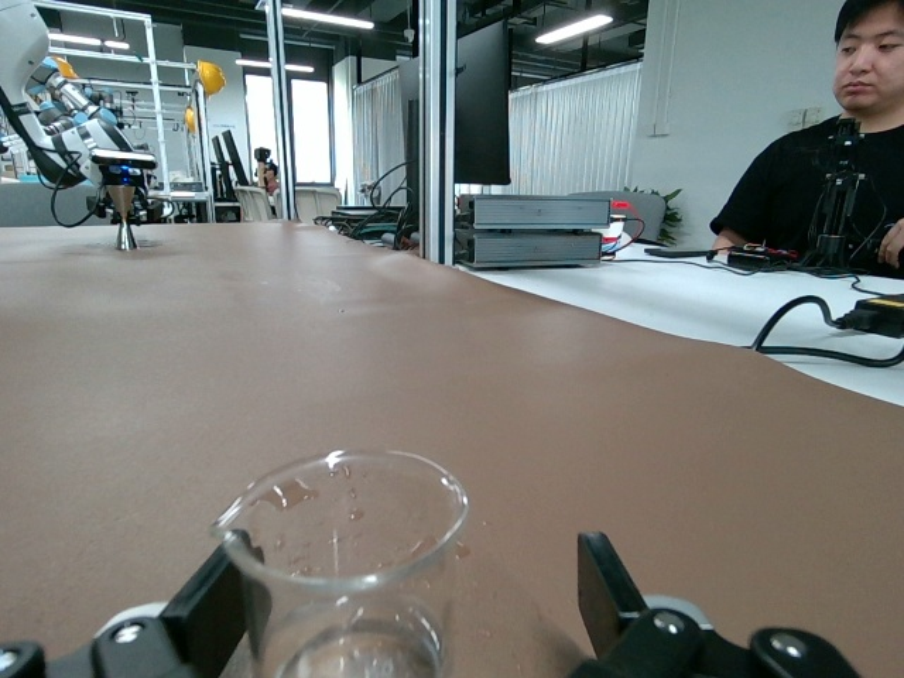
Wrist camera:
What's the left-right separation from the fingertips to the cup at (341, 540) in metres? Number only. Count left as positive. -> 0.025
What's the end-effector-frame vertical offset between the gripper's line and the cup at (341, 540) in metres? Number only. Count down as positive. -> 0.003
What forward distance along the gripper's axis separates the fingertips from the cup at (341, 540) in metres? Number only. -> 0.007
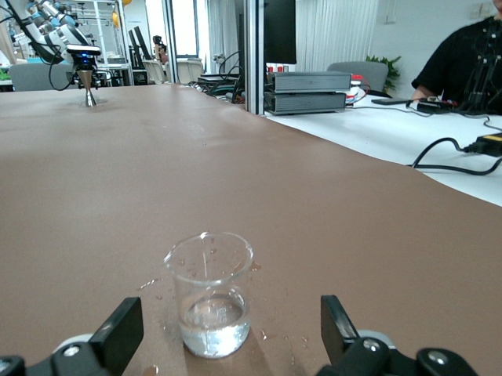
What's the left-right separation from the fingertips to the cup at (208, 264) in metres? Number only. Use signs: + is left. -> 0.022
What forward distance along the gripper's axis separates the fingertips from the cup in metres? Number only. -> 0.064
